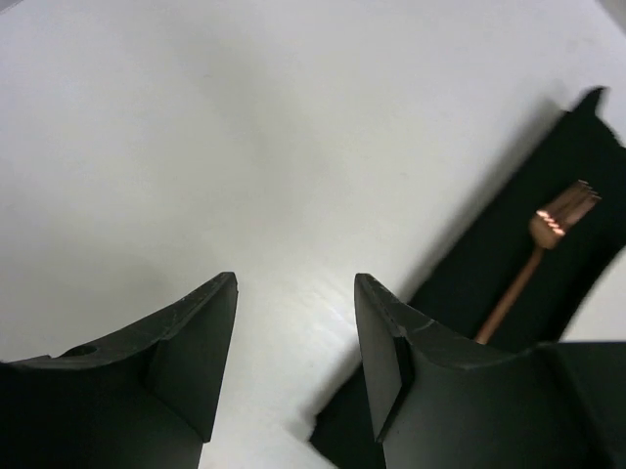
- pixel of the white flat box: not in the image
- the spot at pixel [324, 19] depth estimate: 28.4 cm
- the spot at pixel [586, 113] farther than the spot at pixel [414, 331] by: 21.5 cm
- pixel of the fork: [547, 230]
